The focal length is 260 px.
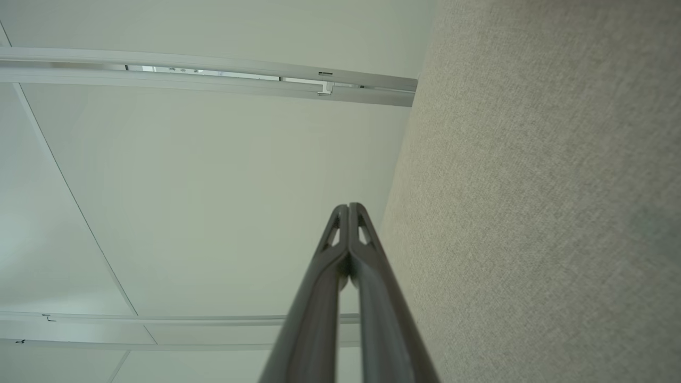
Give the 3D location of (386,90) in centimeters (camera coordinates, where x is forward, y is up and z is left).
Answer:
(66.8, 25.9, -11.7)

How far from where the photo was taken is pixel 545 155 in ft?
0.465

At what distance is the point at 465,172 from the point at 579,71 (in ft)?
0.336

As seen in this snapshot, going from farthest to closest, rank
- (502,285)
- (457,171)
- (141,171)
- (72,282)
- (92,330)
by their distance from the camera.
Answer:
1. (92,330)
2. (72,282)
3. (141,171)
4. (457,171)
5. (502,285)

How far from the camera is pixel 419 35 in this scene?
60.6 centimetres

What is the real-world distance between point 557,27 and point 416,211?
20.8cm

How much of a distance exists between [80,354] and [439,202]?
1.578 metres

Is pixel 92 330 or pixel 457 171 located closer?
pixel 457 171

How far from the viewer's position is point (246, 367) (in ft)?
3.240

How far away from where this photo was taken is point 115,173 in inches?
27.74

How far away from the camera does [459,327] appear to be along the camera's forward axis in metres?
0.214

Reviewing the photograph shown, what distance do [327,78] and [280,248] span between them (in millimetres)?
573

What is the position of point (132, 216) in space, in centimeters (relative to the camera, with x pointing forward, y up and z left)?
(77.8, -7.2, 62.9)

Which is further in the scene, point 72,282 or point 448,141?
point 72,282

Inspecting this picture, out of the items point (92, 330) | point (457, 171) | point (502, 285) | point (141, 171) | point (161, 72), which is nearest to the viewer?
point (502, 285)

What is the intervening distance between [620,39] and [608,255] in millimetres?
95

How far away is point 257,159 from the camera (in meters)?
0.734

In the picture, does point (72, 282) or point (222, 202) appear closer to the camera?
point (222, 202)

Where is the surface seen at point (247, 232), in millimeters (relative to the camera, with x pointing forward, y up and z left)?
(860, -132, 305)

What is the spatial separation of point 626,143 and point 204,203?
0.864 m

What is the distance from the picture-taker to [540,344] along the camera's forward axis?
143mm

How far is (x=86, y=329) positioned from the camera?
1.041 m

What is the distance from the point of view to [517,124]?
0.162 m
